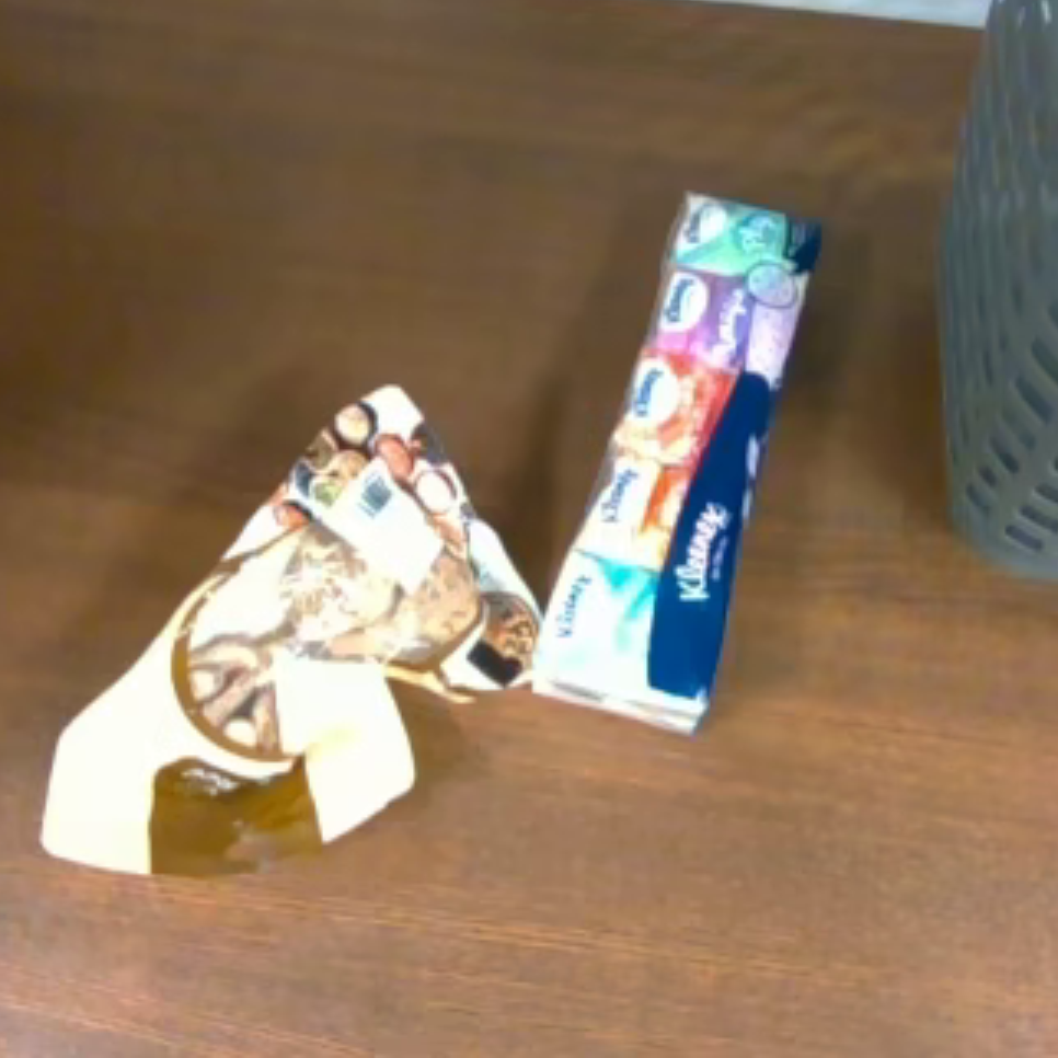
the snack packet at (231, 757) width (real): 11.7 cm
the snack packet at (231, 757) span: 19.3 cm
